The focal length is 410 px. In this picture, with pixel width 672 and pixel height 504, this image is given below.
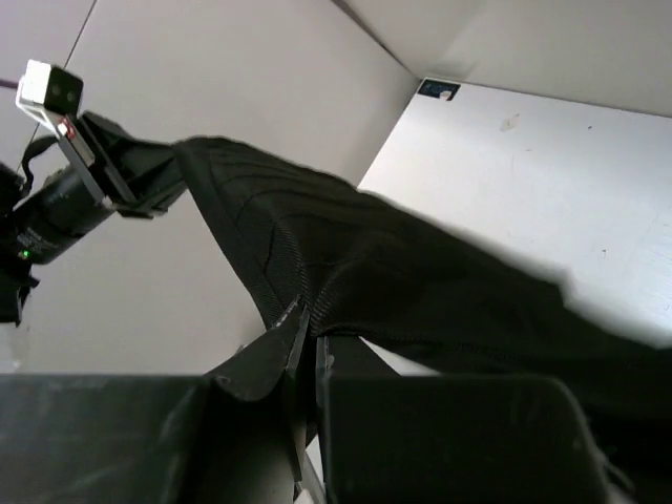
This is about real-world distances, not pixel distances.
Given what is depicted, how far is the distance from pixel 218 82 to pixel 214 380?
2.802ft

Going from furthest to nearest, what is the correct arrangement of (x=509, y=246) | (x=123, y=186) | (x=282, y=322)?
(x=509, y=246) → (x=123, y=186) → (x=282, y=322)

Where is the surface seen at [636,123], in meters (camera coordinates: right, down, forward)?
(0.370, -0.166, 0.500)

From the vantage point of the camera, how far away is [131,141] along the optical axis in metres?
0.40

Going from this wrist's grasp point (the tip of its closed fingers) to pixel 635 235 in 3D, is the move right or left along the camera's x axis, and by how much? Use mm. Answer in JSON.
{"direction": "right", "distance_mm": 344}

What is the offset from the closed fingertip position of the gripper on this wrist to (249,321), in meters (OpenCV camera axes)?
(-0.209, 0.140, 0.868)

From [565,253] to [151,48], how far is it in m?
0.74

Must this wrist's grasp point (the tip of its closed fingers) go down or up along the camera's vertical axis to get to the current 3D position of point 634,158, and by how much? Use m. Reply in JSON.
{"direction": "up", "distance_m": 0.137}

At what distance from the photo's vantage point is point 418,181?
0.76m

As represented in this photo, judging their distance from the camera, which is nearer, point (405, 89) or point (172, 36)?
point (172, 36)

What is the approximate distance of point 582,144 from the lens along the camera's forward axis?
0.54 m

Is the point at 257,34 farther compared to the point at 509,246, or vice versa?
the point at 257,34

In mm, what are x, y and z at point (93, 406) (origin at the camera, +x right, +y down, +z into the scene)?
(-20, 12, 33)

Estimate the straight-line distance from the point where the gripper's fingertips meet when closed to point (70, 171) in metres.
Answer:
0.34

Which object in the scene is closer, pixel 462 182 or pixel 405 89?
pixel 462 182

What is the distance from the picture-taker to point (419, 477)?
30 mm

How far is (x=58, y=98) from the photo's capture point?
15.22 inches

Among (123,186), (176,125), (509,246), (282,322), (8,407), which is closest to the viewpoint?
(8,407)

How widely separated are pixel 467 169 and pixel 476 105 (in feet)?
0.43

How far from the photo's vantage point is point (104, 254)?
0.81 metres

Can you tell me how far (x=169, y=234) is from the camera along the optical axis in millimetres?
854

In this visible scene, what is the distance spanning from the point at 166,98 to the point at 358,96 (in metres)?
0.41

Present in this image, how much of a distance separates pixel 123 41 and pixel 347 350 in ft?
2.65

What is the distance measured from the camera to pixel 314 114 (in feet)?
2.96

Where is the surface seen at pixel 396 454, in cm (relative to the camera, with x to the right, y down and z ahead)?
(0.5, 1.5, 3.1)

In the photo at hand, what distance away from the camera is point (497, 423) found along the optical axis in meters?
0.03

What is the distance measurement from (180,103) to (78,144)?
1.452 ft
